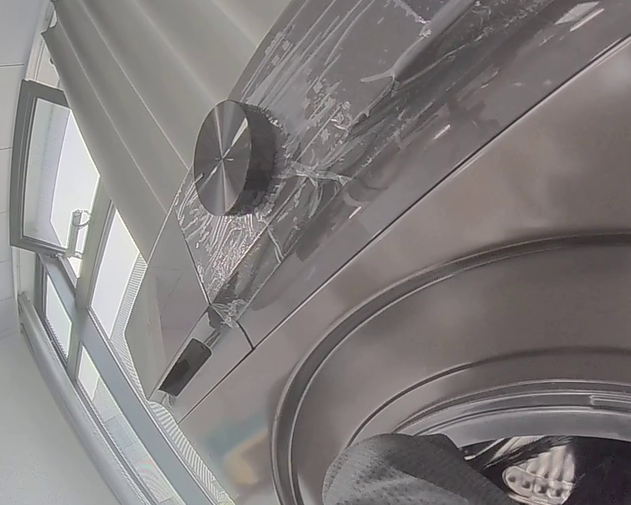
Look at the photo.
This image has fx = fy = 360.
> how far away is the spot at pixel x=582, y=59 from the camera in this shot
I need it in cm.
About 9.8 centimetres from the camera.
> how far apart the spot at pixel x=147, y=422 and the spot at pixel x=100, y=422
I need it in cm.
Just about 124.7 centimetres.
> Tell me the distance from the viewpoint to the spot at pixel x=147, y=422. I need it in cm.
Roughly 221.6 centimetres from the viewpoint.
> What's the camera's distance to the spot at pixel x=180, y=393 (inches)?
I'd say 12.4 inches.
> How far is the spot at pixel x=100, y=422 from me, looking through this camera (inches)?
About 116.3 inches.
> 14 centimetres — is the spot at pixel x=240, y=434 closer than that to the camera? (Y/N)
N
